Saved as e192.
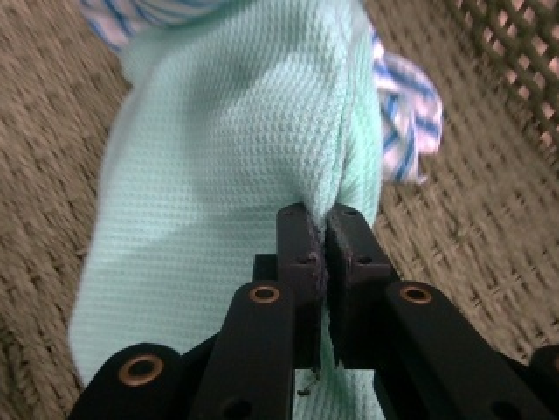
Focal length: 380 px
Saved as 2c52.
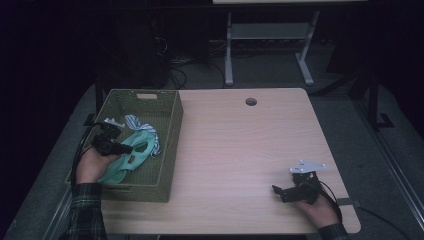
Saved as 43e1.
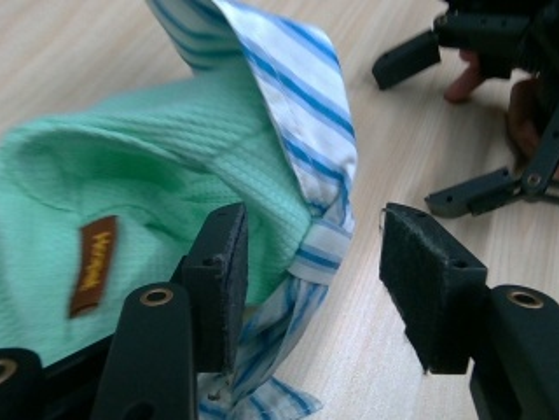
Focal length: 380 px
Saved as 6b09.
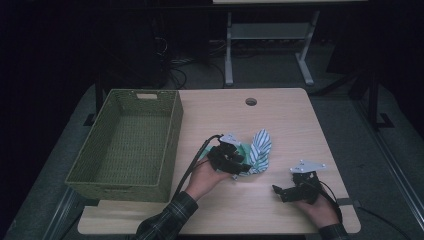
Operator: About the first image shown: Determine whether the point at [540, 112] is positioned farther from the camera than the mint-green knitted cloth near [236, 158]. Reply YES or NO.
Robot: YES
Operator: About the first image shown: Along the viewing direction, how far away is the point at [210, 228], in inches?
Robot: 5.0
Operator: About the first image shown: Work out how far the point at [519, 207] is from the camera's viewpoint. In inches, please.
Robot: 7.0
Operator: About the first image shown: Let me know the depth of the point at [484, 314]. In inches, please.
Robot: 6.6
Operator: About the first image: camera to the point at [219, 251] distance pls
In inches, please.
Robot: 4.9
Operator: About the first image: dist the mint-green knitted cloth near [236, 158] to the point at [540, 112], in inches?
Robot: 5.9
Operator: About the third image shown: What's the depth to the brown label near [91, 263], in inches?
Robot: 5.3
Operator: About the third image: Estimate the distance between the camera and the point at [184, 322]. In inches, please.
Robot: 2.5
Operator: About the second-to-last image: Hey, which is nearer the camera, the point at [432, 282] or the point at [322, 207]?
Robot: point at [432, 282]
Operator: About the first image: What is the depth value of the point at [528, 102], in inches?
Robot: 7.0
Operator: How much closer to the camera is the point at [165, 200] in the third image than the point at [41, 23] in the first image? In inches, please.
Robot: 1.7
